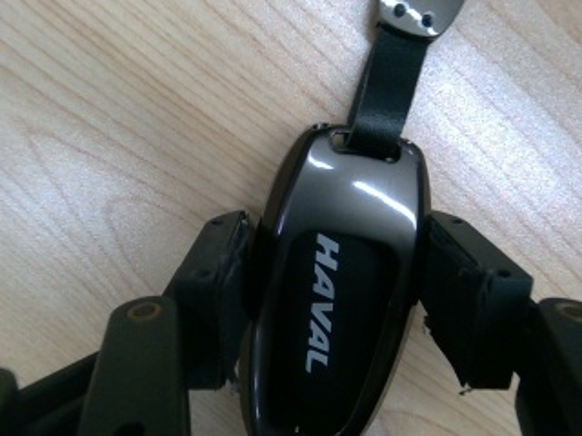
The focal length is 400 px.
### distance camera the glossy black car key fob at (x=335, y=309)
Give it in metres. No need to be exact. Digits only.
0.08

### What's the range from the camera to the point at (x=346, y=317)? Give it in metres. No need to be exact. Digits only.
0.08

### Camera distance of the wooden table at (x=68, y=148)? Give it in metres. No need to be exact. Digits only.
0.11

### please estimate depth for the point at (x=433, y=193)
Give it in metres. No need to be exact. Digits only.
0.11

